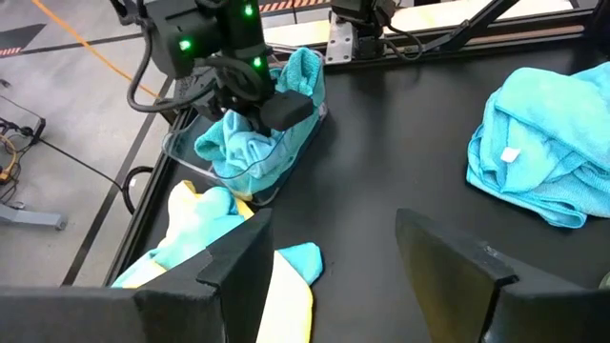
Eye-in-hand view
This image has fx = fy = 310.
**For a robot that picked up the teal cloth at x=219, y=217, which way would it carry it to reach the blue towel at x=547, y=110, left or right in the frame?**
Right

**If the gripper moves 20 centimeters straight forward, do its fingertips overshoot the position level with the teal cloth at x=219, y=217? Reply YES or NO.**
NO

**In the picture, does the path from the teal cloth at x=219, y=217 to the blue towel at x=547, y=110 go down or up?**
Up

